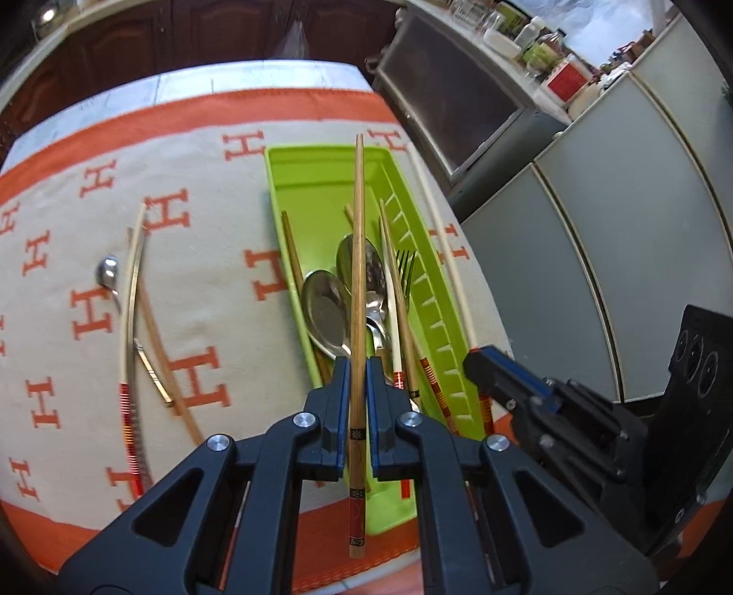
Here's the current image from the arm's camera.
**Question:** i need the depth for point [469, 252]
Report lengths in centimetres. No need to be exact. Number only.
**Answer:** 30

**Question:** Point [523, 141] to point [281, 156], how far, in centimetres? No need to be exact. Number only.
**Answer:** 56

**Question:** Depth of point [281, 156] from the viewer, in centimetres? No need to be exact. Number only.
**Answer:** 21

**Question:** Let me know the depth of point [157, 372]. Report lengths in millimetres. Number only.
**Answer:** 162

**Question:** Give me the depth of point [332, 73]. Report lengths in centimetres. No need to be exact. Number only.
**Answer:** 36

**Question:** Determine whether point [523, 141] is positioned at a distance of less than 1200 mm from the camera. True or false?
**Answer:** True.

